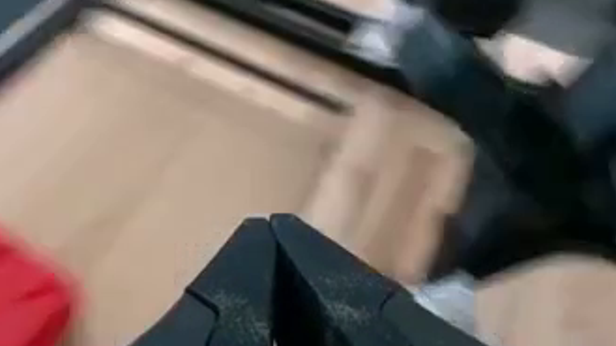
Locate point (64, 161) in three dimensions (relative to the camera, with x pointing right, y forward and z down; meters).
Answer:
(-0.146, 0.346, -0.006)

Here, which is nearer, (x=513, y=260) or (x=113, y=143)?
(x=513, y=260)

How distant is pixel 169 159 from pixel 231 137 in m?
0.044

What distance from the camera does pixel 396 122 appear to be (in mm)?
646

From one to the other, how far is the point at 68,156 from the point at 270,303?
0.310 meters

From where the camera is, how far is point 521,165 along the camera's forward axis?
251 millimetres

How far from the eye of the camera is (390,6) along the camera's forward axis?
0.742 meters

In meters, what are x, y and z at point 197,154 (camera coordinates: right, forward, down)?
(-0.069, 0.372, -0.012)

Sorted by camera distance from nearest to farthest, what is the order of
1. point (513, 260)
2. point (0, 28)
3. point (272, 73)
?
point (513, 260) < point (272, 73) < point (0, 28)

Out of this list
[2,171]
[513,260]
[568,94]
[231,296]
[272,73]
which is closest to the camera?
[231,296]

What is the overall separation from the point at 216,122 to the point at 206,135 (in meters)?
0.013

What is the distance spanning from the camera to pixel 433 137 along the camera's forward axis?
0.645 meters

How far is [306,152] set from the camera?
392 mm

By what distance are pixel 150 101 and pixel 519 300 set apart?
35.3cm

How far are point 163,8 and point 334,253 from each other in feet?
2.099

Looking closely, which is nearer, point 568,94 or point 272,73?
point 568,94

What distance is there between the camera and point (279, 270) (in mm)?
87

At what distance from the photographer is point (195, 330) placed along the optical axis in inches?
2.53

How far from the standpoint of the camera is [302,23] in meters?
0.689

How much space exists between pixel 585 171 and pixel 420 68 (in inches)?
3.04

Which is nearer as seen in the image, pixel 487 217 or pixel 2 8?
pixel 487 217

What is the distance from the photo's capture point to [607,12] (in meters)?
2.318

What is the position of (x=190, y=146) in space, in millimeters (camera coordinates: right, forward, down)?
(-74, 375, -16)
